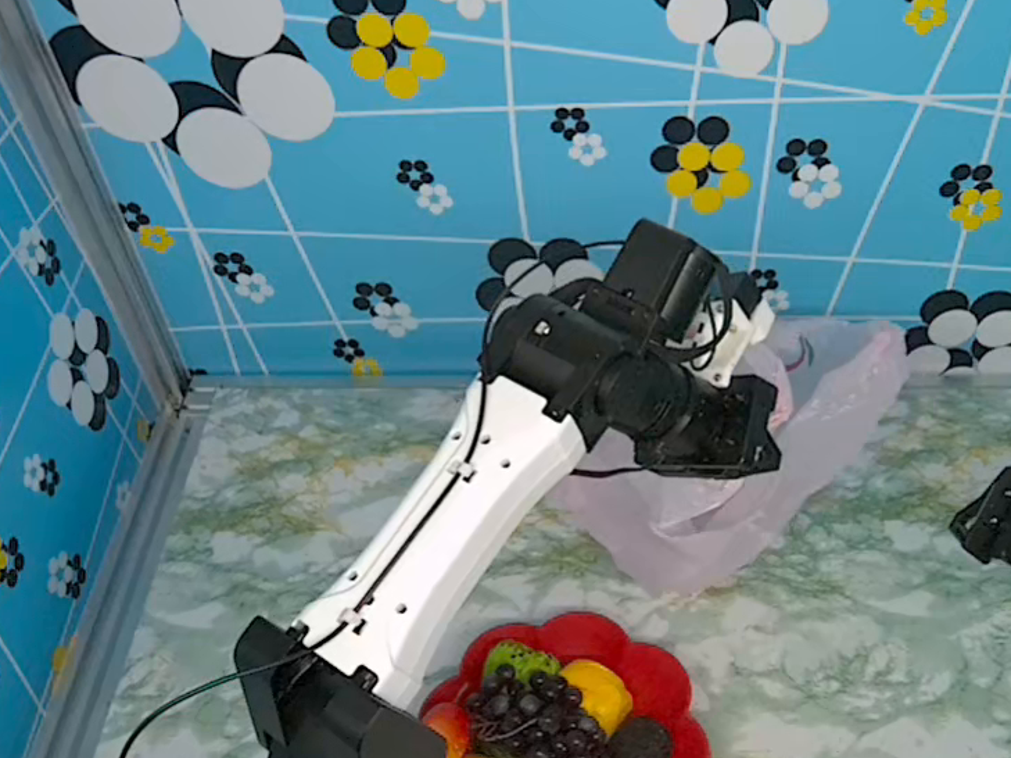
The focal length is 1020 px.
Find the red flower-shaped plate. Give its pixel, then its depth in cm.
(653, 678), 93.3 cm
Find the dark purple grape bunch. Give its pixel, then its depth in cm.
(538, 715), 84.8 cm
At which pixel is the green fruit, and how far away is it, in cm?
(526, 660), 91.5 cm
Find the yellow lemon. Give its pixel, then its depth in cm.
(605, 697), 89.8 cm
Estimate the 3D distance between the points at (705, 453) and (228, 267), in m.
0.697
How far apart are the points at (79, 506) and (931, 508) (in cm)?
92.7
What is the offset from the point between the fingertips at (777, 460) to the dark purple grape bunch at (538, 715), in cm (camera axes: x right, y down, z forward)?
-18.6, 21.1, 6.8
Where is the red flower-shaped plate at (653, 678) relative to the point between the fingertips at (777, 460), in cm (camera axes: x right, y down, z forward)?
-8.6, 19.7, 15.3
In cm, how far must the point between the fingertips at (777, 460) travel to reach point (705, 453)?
10.2
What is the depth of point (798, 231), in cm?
111.1
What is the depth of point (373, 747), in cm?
50.4
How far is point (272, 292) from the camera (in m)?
1.172
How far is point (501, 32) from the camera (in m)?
0.945
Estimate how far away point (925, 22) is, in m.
0.935
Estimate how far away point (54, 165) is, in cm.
99.9
